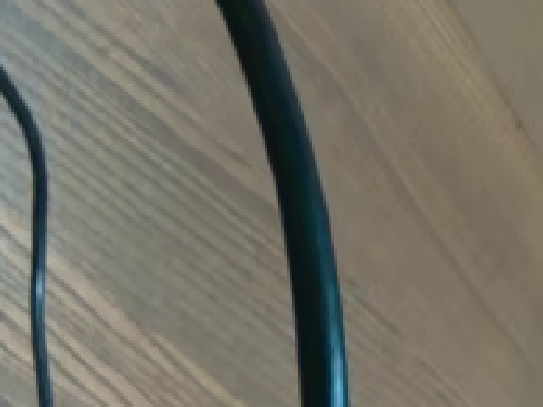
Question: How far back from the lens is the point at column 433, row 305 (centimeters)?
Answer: approx. 69.1 centimeters

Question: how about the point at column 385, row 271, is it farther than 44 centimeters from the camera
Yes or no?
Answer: yes

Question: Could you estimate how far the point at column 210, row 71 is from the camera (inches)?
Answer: approx. 20.7 inches

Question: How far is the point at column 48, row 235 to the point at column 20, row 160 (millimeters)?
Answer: approx. 38 millimeters

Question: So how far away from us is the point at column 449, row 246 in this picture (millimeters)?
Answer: approx. 711 millimeters

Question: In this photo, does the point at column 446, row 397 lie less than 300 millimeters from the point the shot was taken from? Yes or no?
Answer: no

